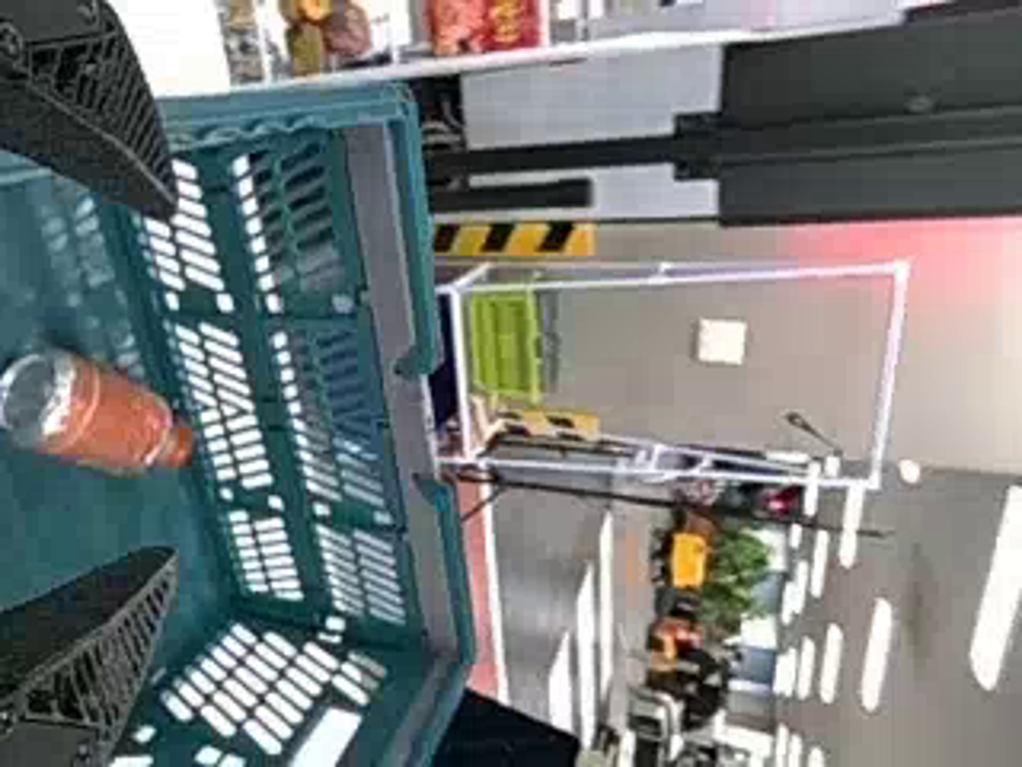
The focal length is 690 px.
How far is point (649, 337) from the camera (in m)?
2.137
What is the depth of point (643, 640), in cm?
732.0
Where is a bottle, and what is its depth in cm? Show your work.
Pixel: (97, 417)
Endpoints: (78, 466), (110, 369)
Apparent size = sqrt((110 - 78)^2 + (466 - 369)^2) = 102 px
Physical size ≈ 6.4 cm
Distance = focal length * physical size / apparent size = 690 * 6.4 / 102 = 43.3 cm
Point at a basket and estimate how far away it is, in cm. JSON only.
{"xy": [410, 385], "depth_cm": 46.5}
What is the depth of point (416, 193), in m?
0.415
